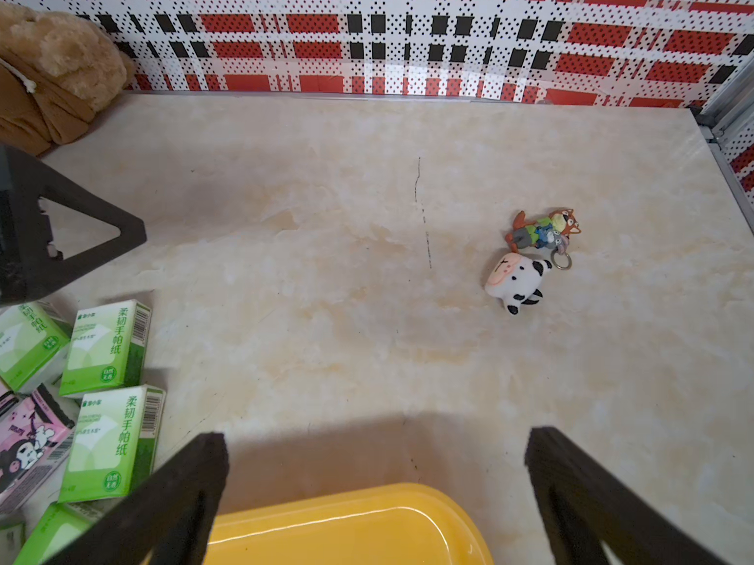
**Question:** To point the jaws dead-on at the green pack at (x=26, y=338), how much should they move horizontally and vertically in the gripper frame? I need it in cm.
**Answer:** left 32.7 and down 10.3

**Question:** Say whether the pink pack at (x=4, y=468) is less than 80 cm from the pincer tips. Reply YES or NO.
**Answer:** YES

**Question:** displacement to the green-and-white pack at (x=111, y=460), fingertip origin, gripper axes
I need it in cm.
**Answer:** left 20.9, down 15.6 and forward 10.7

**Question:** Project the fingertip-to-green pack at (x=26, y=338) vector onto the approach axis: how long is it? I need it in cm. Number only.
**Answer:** 18.4

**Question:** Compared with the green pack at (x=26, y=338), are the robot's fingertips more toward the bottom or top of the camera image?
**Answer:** bottom

